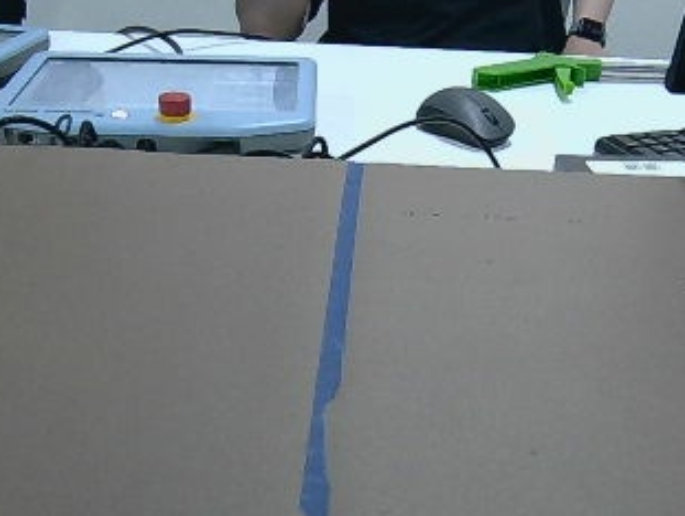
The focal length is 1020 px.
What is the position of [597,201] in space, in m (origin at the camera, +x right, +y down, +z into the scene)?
(0.152, -0.033, 0.603)

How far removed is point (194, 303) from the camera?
1.568 ft

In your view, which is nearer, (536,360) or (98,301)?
(536,360)

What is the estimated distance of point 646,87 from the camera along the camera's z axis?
3.852ft

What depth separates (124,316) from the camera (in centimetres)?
46.5

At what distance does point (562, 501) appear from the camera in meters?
0.353

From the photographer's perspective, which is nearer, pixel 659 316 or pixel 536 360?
pixel 536 360

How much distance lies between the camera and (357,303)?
18.99 inches

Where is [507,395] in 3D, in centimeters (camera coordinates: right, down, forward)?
(6.8, 5.7, 41.5)

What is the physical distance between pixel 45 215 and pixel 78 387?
0.176 m

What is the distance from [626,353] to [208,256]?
0.698 feet

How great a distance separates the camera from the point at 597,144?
974 millimetres

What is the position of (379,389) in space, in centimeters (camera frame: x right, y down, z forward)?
(1.5, 5.4, 41.6)

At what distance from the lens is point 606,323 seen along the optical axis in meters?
0.471

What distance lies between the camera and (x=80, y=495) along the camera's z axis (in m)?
0.351

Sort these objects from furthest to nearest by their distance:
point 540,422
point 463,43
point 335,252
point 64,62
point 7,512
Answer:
point 463,43
point 64,62
point 335,252
point 540,422
point 7,512

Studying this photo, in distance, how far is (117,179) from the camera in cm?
61.0

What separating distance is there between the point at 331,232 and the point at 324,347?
120mm

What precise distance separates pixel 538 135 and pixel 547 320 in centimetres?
57.0

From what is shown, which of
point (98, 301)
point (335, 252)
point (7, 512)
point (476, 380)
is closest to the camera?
point (7, 512)

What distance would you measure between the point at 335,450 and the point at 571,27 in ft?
4.980

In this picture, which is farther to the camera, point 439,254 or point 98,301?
point 439,254

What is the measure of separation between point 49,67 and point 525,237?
672mm
